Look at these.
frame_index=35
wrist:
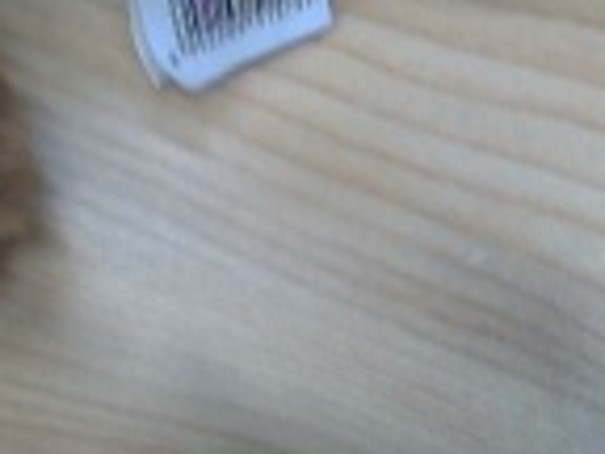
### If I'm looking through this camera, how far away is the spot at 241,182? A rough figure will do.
152 mm

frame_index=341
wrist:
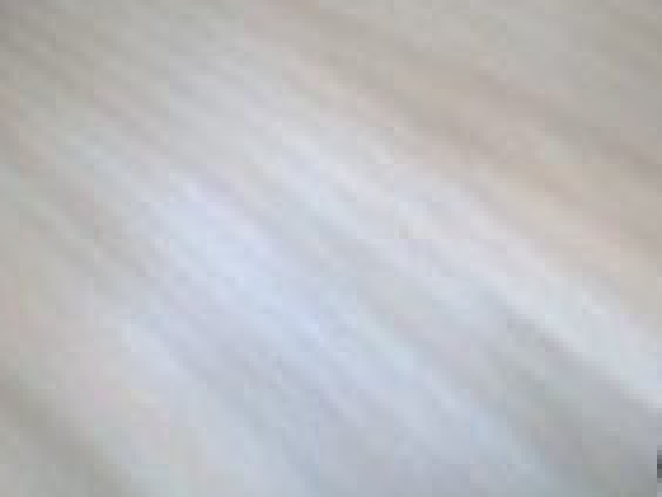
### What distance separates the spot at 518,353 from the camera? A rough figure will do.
159 mm

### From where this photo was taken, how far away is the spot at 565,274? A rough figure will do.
168 mm

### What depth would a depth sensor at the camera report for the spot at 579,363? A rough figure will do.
159 mm

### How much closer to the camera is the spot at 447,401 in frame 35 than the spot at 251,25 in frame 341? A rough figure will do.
66 mm

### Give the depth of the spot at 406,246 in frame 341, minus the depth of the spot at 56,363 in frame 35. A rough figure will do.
33 mm

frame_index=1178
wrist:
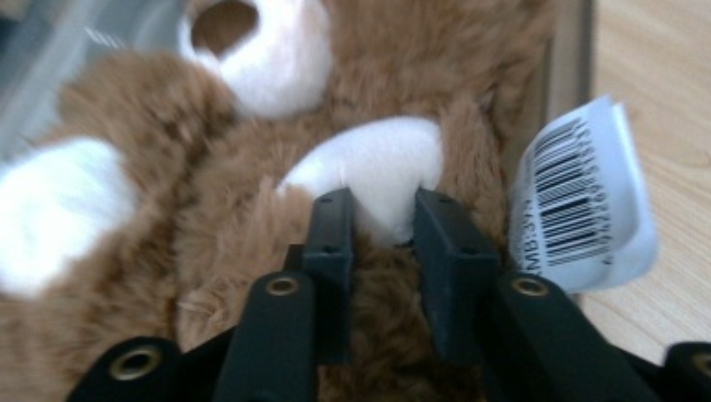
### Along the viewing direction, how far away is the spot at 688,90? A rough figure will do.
230 mm

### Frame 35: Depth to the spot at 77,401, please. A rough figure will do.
134 mm

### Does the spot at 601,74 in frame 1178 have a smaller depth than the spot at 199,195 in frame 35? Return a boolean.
False

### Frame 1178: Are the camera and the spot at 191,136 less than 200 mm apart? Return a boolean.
True

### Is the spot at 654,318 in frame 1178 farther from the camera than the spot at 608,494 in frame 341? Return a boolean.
True

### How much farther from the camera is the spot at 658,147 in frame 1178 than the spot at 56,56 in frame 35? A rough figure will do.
57 mm

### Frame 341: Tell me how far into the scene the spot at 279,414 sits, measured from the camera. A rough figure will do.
150 mm

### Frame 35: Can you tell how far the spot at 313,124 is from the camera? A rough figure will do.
158 mm

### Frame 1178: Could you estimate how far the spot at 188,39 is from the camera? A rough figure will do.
138 mm

